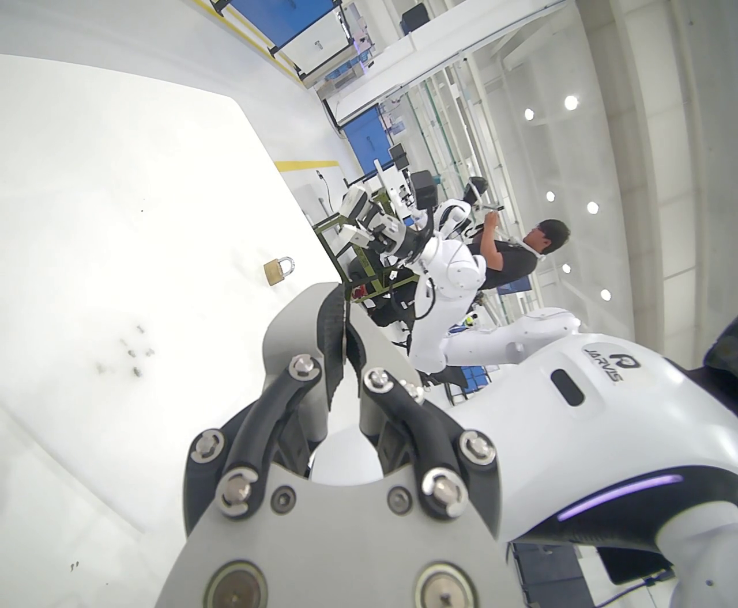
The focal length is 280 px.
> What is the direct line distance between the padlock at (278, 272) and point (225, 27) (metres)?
3.47 meters.
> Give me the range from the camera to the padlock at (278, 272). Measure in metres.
0.53 meters.
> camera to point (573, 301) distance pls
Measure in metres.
5.29 meters.
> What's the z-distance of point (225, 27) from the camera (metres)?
2.48 meters.
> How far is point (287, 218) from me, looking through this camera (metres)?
0.72 meters.
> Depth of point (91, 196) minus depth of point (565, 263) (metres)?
-5.05 meters.
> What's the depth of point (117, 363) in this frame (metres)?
0.25 meters.
